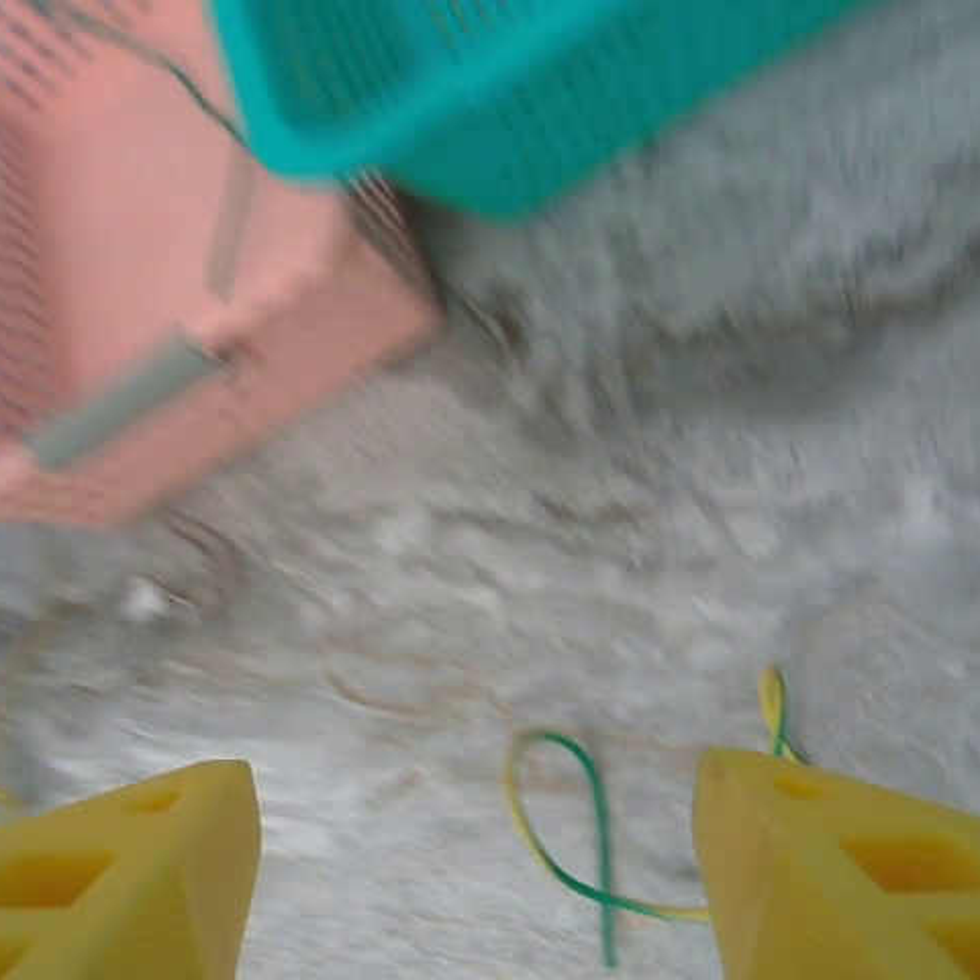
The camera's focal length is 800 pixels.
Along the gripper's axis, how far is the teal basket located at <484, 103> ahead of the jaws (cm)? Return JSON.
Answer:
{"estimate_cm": 15.2}
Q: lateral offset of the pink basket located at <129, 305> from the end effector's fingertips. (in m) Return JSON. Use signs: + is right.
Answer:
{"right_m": -0.166}
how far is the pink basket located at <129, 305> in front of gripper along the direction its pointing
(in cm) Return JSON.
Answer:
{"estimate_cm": 32.5}
